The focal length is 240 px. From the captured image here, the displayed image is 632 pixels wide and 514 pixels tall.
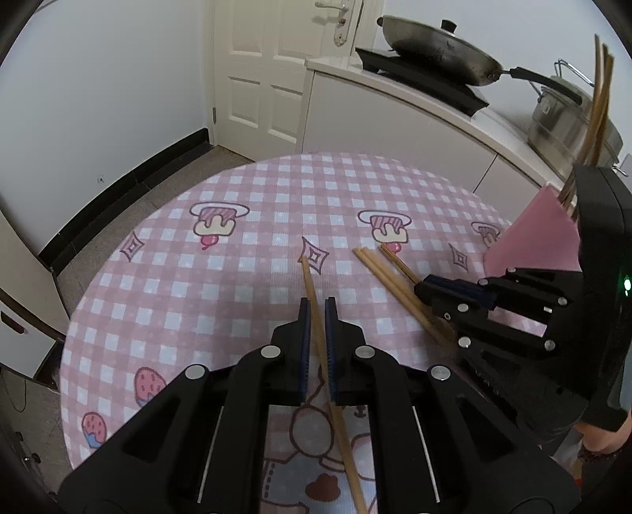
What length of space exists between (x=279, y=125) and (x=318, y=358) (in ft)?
3.924

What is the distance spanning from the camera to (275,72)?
0.914m

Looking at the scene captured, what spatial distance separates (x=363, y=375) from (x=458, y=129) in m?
0.417

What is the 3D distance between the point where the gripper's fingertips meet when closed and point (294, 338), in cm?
4.5

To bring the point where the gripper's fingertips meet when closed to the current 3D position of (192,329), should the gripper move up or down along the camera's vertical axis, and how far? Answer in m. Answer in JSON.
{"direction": "down", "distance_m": 0.020}

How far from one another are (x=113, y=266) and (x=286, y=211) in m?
0.157

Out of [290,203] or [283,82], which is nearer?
[290,203]

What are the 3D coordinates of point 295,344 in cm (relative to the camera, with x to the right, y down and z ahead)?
(-0.8, 3.6, 8.3)

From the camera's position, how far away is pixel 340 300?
0.542 feet

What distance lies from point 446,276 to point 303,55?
1.031m

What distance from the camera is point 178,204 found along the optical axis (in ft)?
0.640

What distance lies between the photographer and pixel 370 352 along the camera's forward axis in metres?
0.076

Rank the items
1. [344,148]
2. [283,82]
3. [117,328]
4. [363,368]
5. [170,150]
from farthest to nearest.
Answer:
[170,150]
[283,82]
[344,148]
[117,328]
[363,368]

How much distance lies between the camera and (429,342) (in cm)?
15.3

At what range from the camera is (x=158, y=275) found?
15.1 centimetres

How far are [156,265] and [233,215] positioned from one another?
3.04 inches

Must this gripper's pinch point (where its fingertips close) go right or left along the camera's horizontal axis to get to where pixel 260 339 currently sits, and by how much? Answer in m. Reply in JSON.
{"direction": "left", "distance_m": 0.035}

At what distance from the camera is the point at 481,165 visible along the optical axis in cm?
34.6

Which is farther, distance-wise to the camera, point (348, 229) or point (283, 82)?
point (283, 82)

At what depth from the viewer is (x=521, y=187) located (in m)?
0.318

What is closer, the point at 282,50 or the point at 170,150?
the point at 282,50

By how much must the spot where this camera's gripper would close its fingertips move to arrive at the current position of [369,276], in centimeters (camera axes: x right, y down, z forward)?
(3.9, -1.0, 5.0)

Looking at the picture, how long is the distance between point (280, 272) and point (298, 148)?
1.450 ft

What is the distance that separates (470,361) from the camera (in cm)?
9.2

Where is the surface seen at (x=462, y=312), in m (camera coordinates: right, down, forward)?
(0.086, 0.040, 0.123)

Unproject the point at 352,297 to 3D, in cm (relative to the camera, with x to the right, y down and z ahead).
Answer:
(2.4, 3.8, 16.8)

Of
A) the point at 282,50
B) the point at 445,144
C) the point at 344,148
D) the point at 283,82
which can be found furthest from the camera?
the point at 283,82
